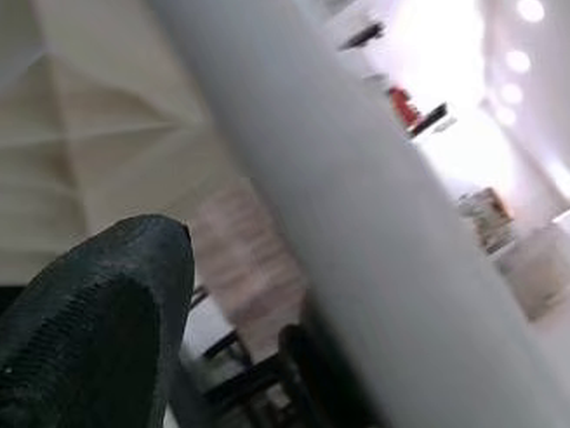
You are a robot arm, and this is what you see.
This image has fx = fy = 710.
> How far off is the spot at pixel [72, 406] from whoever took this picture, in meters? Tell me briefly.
The spot at pixel [72, 406] sits 0.071 meters from the camera.
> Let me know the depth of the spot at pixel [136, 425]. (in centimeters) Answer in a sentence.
Measured from the camera, the spot at pixel [136, 425] is 8.7 centimeters away.
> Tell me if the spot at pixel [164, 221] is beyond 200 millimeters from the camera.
No
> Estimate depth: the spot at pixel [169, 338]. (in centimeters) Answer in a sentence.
Looking through the camera, the spot at pixel [169, 338] is about 9.6 centimeters away.
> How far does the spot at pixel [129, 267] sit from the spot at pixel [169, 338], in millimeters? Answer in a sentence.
The direct distance between the spot at pixel [169, 338] and the spot at pixel [129, 267] works out to 16 millimeters.
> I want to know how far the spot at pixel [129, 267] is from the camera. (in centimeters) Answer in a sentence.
The distance from the camera to the spot at pixel [129, 267] is 8.4 centimeters.
